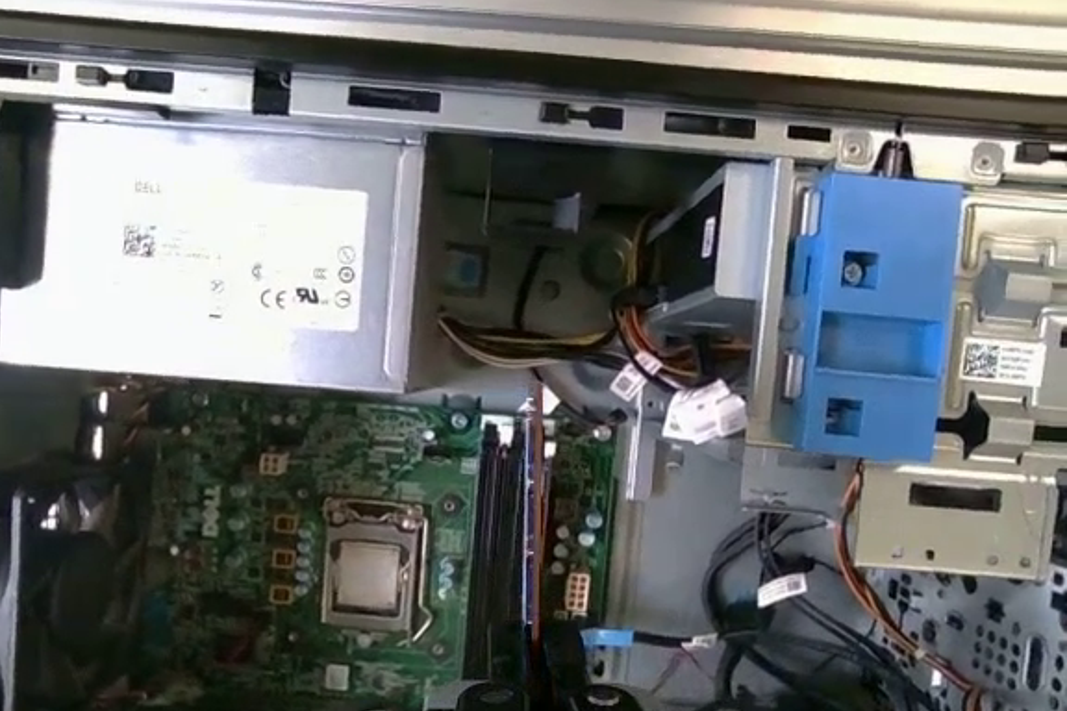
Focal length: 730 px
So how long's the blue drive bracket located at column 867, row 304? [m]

0.080 meters

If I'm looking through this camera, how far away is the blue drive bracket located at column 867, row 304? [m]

0.211 meters

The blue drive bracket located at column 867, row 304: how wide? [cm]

4.6 centimeters

